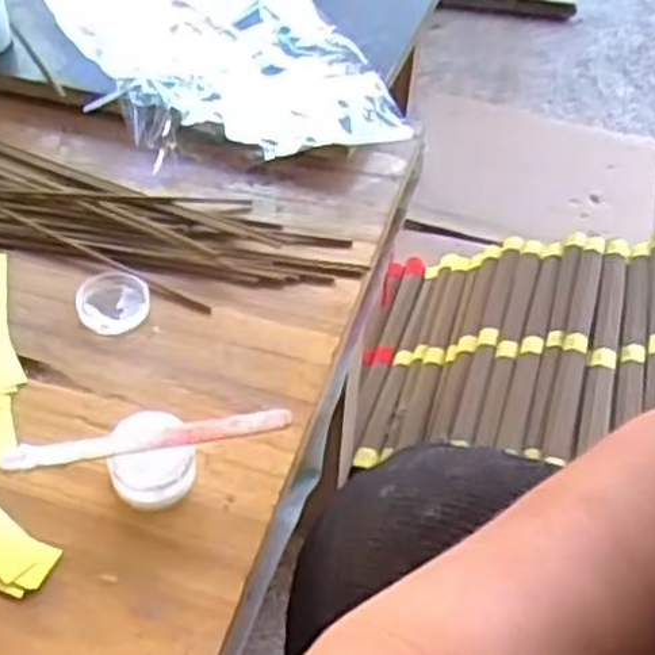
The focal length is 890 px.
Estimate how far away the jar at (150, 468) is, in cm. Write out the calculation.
Endpoints: (151, 410), (151, 510)
True size ~ 4.3 cm
Apparent size = 510 - 410 = 100 px
Depth = focal length * true size / apparent size = 890 * 4.3 / 100 = 38.3 cm
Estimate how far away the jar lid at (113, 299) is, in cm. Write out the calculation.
Endpoints: (74, 303), (151, 303)
True size ~ 4.1 cm
Apparent size = 151 - 74 = 77 px
Depth = focal length * true size / apparent size = 890 * 4.1 / 77 = 47.4 cm
